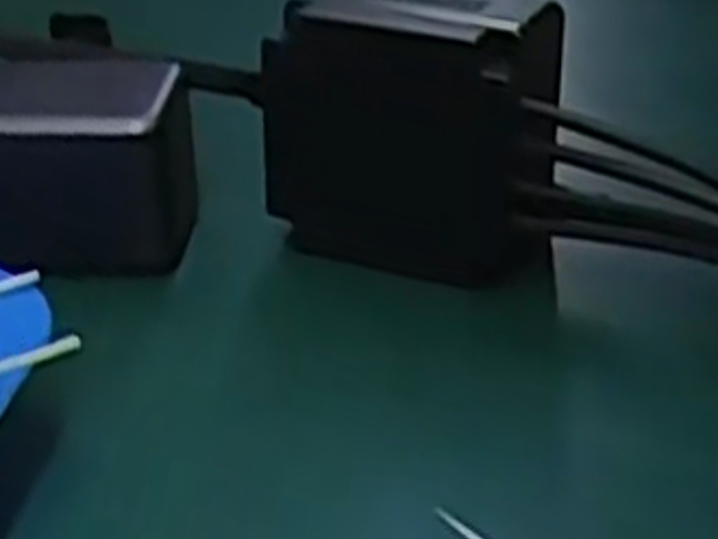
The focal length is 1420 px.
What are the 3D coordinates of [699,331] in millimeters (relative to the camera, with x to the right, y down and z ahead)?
(94, 17, 393)

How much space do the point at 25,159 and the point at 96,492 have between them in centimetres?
11.5

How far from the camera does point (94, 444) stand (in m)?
0.36

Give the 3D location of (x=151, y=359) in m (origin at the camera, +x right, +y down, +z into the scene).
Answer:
(-0.058, 0.025, 0.396)

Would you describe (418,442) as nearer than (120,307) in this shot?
Yes

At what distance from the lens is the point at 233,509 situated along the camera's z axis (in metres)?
0.33

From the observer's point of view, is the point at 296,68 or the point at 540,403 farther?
the point at 296,68

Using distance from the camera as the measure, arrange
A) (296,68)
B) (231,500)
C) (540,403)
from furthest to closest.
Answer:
(296,68) > (540,403) > (231,500)

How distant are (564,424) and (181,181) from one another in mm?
146

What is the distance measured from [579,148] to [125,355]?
5.47 inches

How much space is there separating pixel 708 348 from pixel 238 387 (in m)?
0.13

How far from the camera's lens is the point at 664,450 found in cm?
35.7

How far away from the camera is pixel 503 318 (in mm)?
405

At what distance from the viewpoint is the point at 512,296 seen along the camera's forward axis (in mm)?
410

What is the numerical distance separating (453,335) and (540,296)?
0.03 meters

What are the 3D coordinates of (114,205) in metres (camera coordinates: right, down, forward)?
(-0.072, -0.019, 0.417)

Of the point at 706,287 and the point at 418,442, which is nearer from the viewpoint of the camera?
the point at 418,442

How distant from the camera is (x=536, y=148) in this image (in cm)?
39.7

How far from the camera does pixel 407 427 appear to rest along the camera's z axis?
359 mm

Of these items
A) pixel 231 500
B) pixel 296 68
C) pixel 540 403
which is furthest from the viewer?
pixel 296 68

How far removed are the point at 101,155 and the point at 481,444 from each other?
141mm

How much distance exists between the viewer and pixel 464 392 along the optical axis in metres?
0.38

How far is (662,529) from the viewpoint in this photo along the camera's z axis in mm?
337
